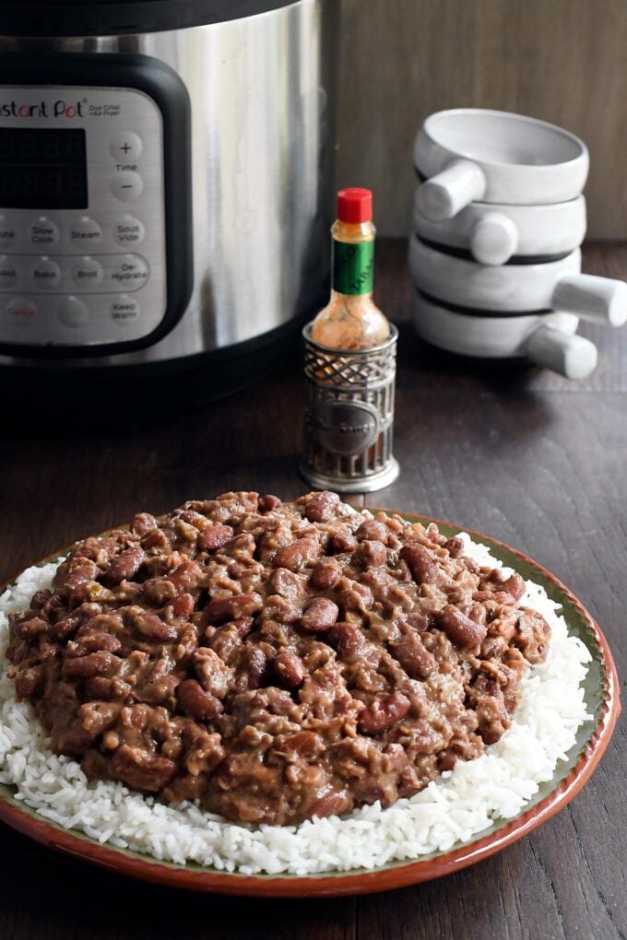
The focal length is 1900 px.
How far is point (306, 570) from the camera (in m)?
0.777
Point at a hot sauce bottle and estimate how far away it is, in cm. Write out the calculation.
Pixel: (352, 279)
Opposite edges: (348, 348), (356, 187)
Apparent size = √((356 - 348)² + (348 - 187)²) = 161 px
Physical size ≈ 8.1 cm
Depth = focal length × physical size / apparent size = 1900 × 8.1 / 161 = 95.6 cm
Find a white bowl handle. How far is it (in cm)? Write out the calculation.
Pixel: (562, 353)
Opposite edges: (527, 339), (596, 364)
Apparent size = √((596 - 527)² + (364 - 339)²) = 73 px
Physical size ≈ 4.0 cm
Depth = focal length × physical size / apparent size = 1900 × 4.0 / 73 = 104.1 cm
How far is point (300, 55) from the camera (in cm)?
96.5
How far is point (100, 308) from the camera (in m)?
0.947
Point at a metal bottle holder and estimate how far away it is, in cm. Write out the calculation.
Pixel: (348, 416)
Opposite edges: (348, 490), (350, 349)
Apparent size = √((350 - 348)² + (490 - 349)²) = 141 px
Physical size ≈ 7.2 cm
Depth = focal length × physical size / apparent size = 1900 × 7.2 / 141 = 97.0 cm
